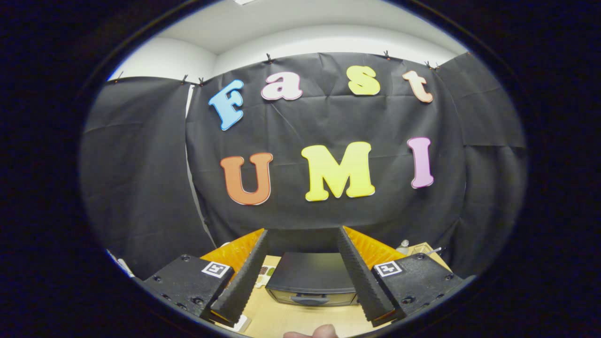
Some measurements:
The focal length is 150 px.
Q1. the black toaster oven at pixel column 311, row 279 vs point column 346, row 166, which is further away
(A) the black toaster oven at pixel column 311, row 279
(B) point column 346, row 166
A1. B

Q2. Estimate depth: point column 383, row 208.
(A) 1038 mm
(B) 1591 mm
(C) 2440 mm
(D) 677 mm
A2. D

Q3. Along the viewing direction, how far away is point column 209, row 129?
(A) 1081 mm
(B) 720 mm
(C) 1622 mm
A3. B

